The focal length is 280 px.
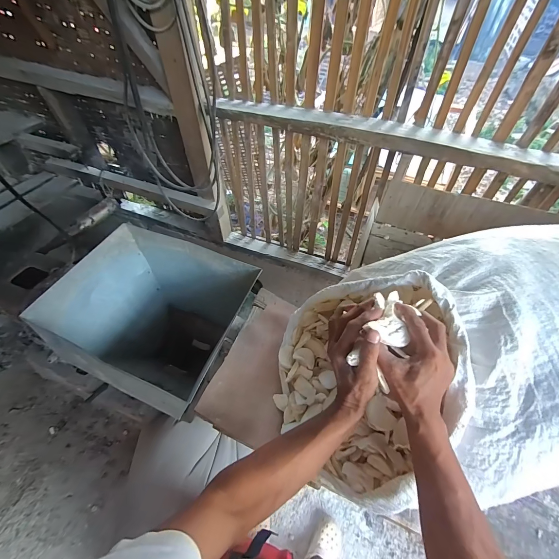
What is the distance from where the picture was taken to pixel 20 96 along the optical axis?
1345mm

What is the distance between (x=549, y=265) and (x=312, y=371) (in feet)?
1.448

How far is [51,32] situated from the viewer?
3.371ft

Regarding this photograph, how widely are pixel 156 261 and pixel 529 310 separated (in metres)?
0.638

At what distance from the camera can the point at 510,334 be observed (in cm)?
41.4

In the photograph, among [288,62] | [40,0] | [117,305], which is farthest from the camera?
[40,0]

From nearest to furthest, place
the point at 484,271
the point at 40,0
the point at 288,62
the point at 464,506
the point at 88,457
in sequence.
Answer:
the point at 464,506, the point at 484,271, the point at 288,62, the point at 40,0, the point at 88,457

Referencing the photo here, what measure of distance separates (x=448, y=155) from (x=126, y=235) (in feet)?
2.733

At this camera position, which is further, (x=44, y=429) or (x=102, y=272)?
(x=44, y=429)

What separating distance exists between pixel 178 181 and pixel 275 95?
515 millimetres

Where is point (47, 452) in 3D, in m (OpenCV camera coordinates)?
(-1.094, 0.814, 1.338)

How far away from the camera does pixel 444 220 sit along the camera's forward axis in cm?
88.8

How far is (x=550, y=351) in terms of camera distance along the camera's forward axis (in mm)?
405

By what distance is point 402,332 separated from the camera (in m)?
0.395

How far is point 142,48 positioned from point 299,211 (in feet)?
2.460

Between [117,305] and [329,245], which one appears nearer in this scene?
[117,305]

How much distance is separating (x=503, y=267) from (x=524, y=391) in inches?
7.51

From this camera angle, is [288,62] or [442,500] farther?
[288,62]

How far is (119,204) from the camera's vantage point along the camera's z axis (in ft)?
4.765

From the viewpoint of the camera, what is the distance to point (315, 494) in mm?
1214

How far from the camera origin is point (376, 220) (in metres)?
0.988

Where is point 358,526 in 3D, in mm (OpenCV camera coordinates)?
(319, 998, 1148)

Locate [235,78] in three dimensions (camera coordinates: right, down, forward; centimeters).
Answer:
(-14.0, -64.9, 91.5)
